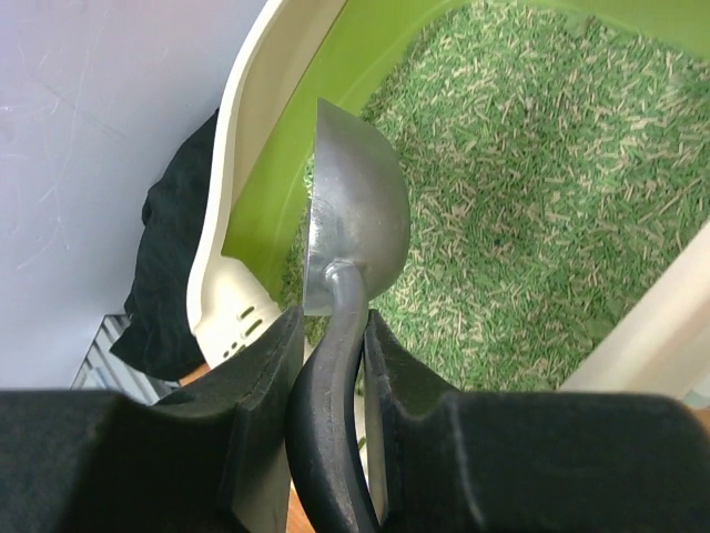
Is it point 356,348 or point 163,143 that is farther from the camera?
point 163,143

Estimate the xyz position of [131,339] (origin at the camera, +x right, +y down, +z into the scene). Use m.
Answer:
(-0.233, 0.080, 0.453)

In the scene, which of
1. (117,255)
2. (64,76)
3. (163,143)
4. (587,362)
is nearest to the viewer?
(587,362)

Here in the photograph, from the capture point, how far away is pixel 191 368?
1.437ft

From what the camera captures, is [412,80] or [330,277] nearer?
[330,277]

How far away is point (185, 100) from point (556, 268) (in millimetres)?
396

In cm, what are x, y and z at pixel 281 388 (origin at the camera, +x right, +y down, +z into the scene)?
(-1.6, 2.8, 9.8)

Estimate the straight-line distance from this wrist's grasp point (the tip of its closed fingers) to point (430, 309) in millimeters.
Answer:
150

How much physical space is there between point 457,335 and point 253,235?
177 millimetres

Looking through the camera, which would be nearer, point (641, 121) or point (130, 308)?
point (641, 121)

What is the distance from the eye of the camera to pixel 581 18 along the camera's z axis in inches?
10.35

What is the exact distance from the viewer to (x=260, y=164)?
0.316 meters

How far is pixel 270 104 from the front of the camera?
285mm

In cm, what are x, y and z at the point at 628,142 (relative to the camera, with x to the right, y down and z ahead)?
(15.9, -7.0, 24.5)

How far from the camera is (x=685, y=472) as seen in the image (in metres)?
0.030

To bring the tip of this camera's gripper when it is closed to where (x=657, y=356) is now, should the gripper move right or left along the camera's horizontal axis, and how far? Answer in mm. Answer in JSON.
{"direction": "right", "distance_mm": 103}

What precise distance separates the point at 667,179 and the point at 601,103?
58 millimetres

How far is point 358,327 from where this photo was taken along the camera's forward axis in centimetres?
12.4

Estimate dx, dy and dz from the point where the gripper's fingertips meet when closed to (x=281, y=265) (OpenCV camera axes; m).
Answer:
(-0.056, -0.018, 0.233)

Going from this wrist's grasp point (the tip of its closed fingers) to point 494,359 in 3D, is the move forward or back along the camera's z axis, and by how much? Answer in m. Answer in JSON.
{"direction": "forward", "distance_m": 0.128}

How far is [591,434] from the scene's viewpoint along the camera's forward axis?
0.032 m

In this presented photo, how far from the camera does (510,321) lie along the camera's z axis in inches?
10.67

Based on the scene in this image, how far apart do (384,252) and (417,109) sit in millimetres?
191

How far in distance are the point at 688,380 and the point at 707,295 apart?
0.059 metres

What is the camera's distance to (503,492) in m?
0.029

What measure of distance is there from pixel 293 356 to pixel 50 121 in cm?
39.4

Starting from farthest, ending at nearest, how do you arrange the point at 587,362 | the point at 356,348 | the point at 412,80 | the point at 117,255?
the point at 117,255, the point at 412,80, the point at 587,362, the point at 356,348
